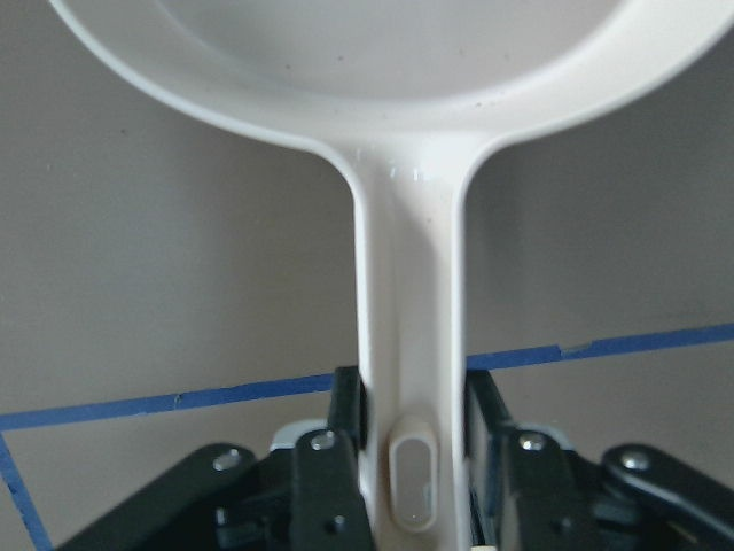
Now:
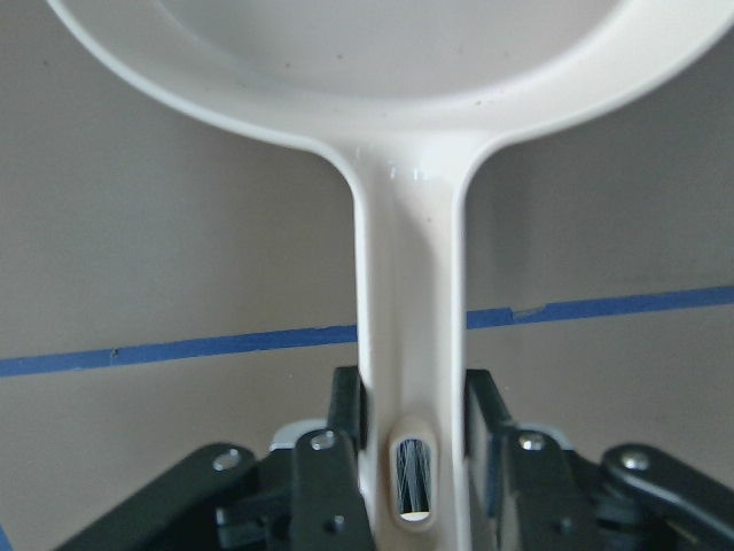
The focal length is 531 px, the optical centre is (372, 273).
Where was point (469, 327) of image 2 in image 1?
[517, 364]
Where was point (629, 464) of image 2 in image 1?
on the gripper
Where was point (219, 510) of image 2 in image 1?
on the gripper
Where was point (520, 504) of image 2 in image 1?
on the gripper
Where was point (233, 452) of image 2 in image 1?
on the gripper
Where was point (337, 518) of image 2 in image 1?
on the gripper
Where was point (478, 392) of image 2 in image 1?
on the gripper
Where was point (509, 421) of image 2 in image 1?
on the gripper
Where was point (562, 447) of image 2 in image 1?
on the gripper
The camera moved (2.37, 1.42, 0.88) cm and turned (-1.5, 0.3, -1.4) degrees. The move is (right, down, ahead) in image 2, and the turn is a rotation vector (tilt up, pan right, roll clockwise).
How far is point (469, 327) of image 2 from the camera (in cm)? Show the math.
Same point in image 1: (517, 364)
Lens distortion: small
Without the rotation = (517, 364) rotated by (1.5, -0.3, 1.4) degrees = (511, 353)
Parallax in x = 511 - 469 = 42 px
Pixels from centre = 511 - 372 = 139 px
Depth = (focal length * move right - pixels from centre * move ahead) / parallax = (531 * 2.37 - 139 * 0.88) / 42 = (1258.47 - 122.32) / 42 = 1136.15 / 42 = 27.1 cm
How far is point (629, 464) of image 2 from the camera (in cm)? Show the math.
Same point in image 1: it moves with the camera, so can't triangulate
Depth by eye ~ 10.0 cm
